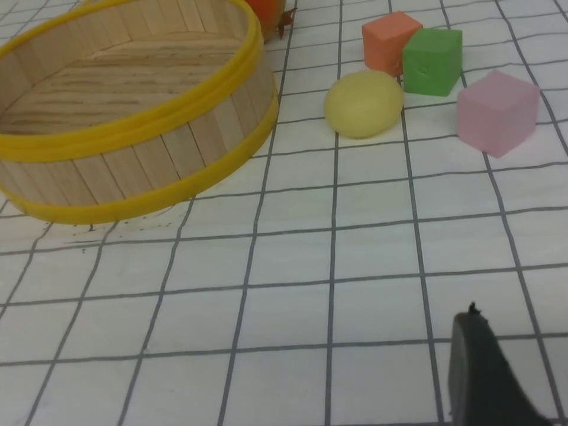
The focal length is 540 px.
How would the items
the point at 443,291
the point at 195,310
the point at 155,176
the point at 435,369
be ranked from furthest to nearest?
the point at 155,176, the point at 195,310, the point at 443,291, the point at 435,369

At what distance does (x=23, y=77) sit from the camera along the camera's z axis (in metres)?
0.453

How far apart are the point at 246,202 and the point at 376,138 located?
0.101 metres

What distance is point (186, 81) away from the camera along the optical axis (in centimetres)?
42.0

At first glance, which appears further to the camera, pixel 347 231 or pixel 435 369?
pixel 347 231

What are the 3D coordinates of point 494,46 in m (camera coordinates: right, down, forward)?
(0.169, -0.134, 0.425)

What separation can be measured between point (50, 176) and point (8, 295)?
79 mm

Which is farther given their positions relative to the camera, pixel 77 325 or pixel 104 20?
pixel 104 20

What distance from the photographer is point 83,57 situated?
0.479m

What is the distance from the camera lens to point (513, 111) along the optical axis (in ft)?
1.017

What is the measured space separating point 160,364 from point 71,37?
1.034 ft

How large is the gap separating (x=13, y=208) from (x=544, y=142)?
37.6cm

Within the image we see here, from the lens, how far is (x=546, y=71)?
386mm

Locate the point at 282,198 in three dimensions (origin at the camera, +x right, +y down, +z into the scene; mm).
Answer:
(-1, -9, 351)

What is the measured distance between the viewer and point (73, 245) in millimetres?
369

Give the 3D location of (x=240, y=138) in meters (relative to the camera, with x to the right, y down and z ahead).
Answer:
(-0.030, -0.051, 0.373)

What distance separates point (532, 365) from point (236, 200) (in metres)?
0.205

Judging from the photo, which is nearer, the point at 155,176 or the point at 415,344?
the point at 415,344

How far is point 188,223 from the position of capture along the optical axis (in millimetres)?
354

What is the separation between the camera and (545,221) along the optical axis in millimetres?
285

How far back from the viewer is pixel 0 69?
1.435 ft

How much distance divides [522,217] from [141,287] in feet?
0.730

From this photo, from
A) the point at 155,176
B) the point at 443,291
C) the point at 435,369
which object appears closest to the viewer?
the point at 435,369
